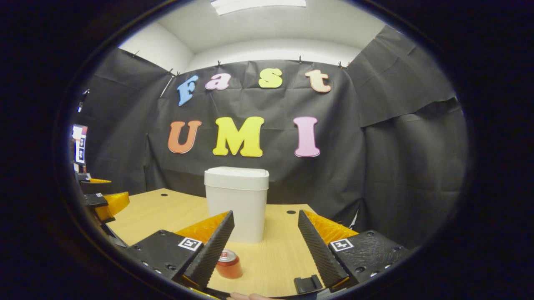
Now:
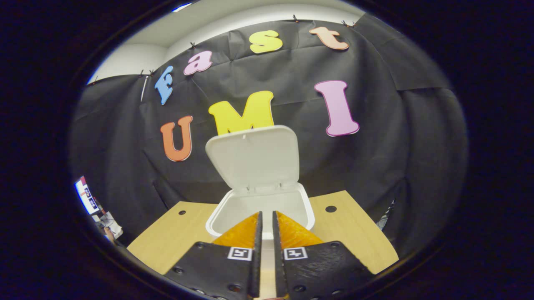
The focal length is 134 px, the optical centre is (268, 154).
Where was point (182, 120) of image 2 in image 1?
[192, 123]
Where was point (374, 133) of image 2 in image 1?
[334, 160]
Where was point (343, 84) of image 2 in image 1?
[315, 120]
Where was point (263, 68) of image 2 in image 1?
[262, 100]
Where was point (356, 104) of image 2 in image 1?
[321, 136]
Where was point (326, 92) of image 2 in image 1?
[300, 125]
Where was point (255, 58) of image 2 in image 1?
[260, 90]
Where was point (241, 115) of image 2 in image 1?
[238, 130]
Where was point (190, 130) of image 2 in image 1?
[196, 132]
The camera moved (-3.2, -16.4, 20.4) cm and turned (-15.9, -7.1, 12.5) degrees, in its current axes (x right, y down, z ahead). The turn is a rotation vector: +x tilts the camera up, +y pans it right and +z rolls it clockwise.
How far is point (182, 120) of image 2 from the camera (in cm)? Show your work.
Match in image 1: (192, 123)
Lens distortion: too large to triangulate
Depth: about 66.5 cm
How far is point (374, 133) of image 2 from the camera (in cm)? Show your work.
Match in image 1: (334, 160)
Lens distortion: too large to triangulate
Depth: about 51.6 cm
